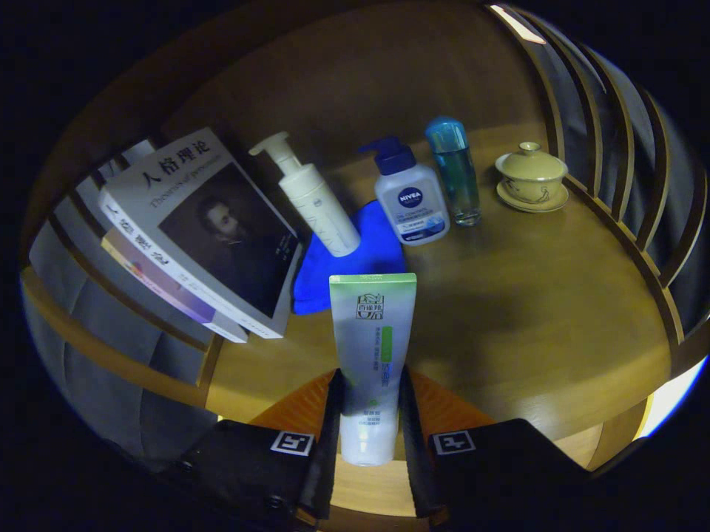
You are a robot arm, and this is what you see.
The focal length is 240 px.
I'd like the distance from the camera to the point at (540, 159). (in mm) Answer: 172
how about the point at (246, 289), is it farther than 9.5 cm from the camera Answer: yep
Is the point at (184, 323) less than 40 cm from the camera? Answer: yep
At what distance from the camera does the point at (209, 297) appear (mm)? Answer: 200
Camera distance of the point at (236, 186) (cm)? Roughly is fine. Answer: 25
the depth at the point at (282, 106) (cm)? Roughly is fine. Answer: 23
